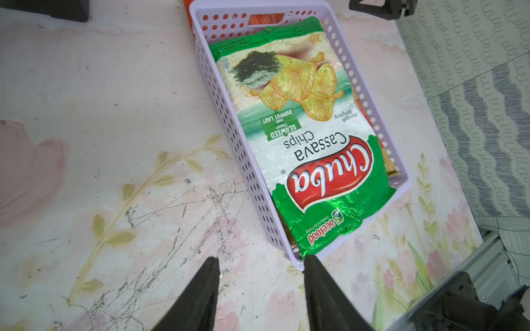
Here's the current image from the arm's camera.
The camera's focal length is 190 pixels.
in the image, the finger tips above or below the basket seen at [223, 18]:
Below
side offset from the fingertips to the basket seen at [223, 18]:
Left 2.2 inches
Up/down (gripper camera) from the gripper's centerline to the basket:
Up
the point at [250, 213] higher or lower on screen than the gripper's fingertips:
Higher
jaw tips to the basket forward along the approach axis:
10.6 inches
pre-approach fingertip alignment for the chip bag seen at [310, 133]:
Right 2.6 inches / up 0.2 inches
